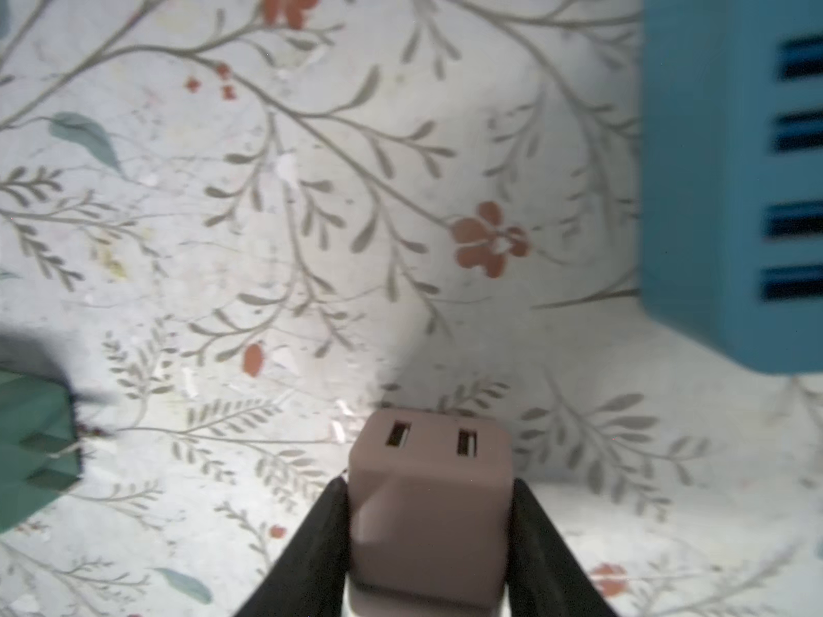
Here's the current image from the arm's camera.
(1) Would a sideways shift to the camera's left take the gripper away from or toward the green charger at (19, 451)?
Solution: Toward
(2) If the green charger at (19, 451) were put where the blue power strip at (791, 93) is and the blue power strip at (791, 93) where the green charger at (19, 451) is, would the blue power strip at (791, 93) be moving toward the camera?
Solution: No
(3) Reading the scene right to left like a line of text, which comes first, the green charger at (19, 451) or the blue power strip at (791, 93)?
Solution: The blue power strip
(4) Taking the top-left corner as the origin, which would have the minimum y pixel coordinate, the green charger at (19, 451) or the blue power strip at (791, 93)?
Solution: The blue power strip
